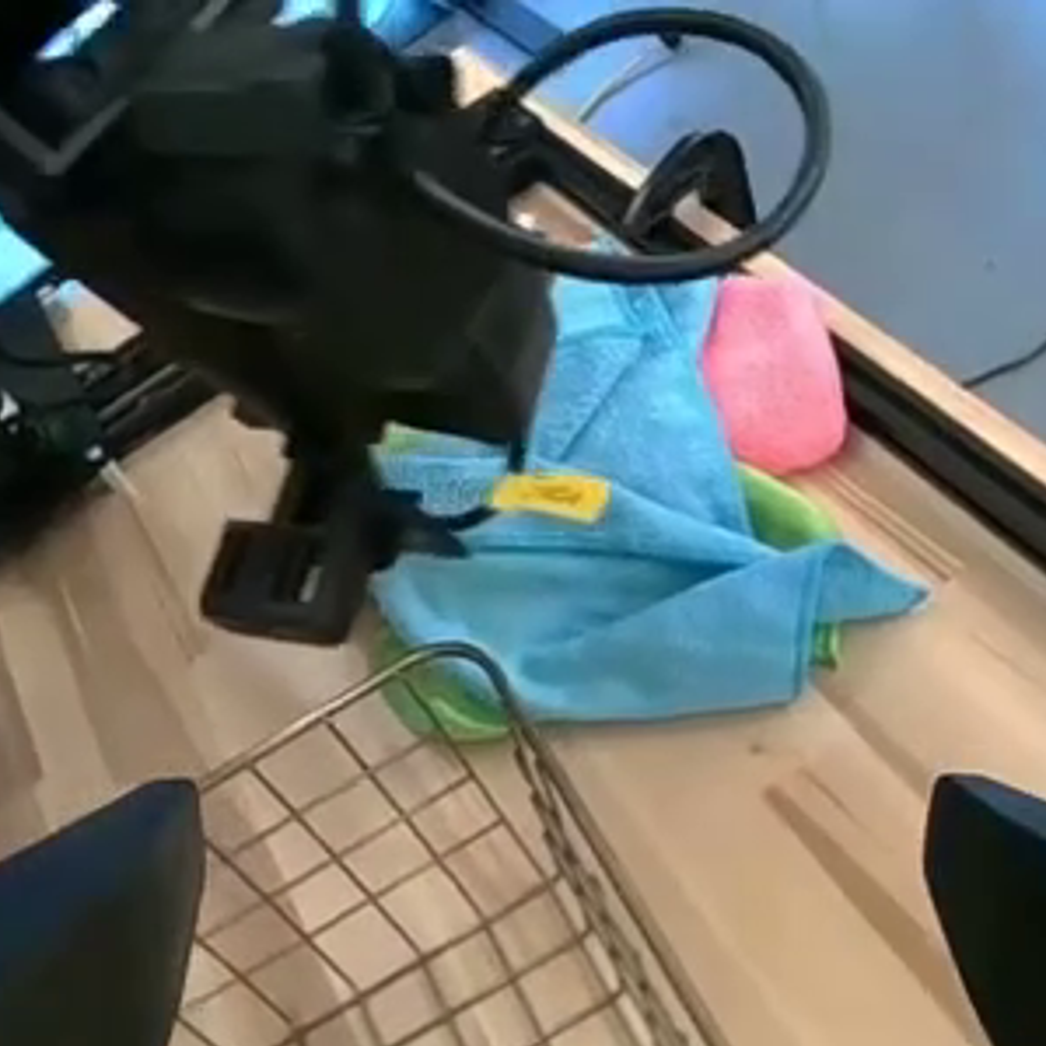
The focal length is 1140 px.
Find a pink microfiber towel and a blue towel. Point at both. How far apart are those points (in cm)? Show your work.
Pink microfiber towel: at (767, 355), depth: about 49.8 cm
Blue towel: at (641, 613), depth: about 45.2 cm
Offset across the image: about 13.0 cm
Depth offset = 49.8 - 45.2 = 4.6 cm
Straight-line distance = sqrt(offset across the image^2 + depth offset^2) = sqrt(13.0^2 + 4.6^2) = 13.8 cm
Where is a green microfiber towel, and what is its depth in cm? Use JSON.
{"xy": [788, 519], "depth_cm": 47.2}
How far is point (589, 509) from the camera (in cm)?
45.1
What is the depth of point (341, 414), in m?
0.344
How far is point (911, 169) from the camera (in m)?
1.814
